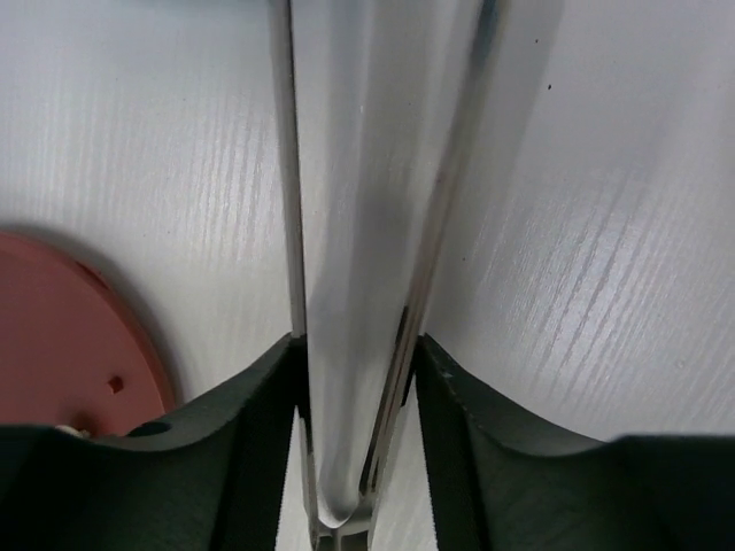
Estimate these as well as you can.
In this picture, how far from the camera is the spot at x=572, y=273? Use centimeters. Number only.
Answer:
13.4
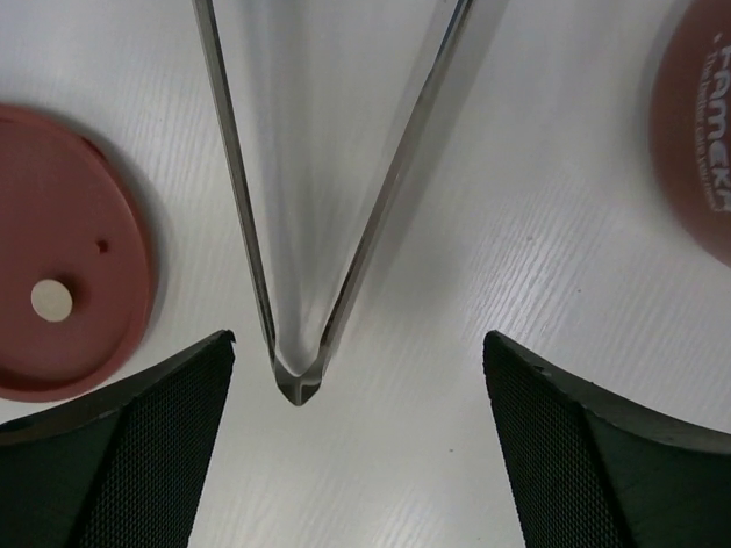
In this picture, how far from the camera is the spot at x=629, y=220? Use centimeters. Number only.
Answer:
19.7
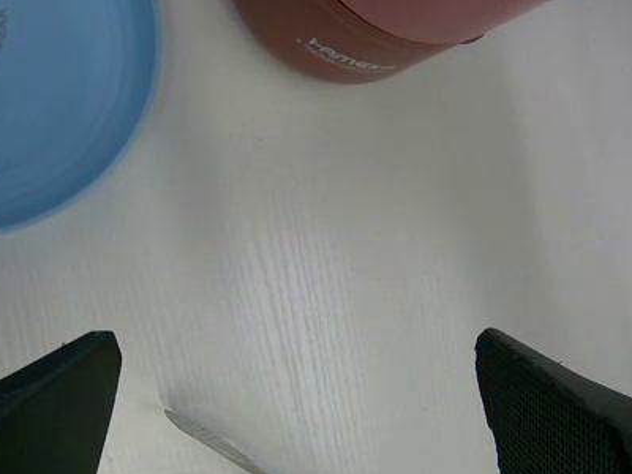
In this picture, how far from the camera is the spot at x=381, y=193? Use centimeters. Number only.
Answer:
38.5
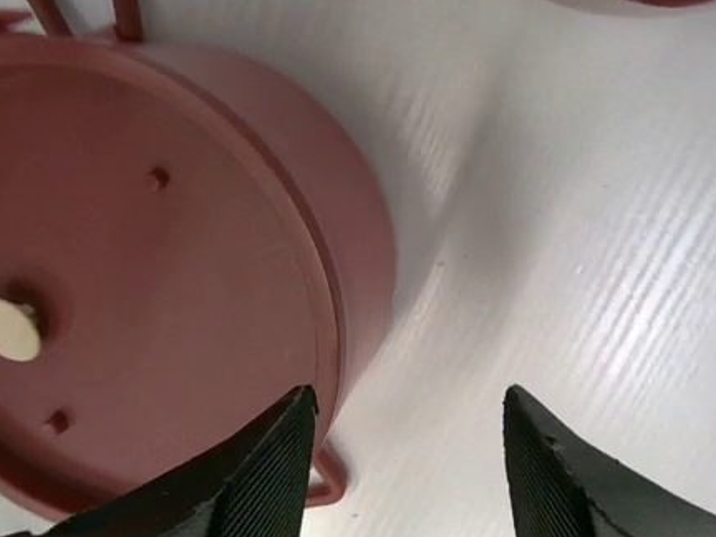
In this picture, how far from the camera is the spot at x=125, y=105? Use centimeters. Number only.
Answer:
16.6
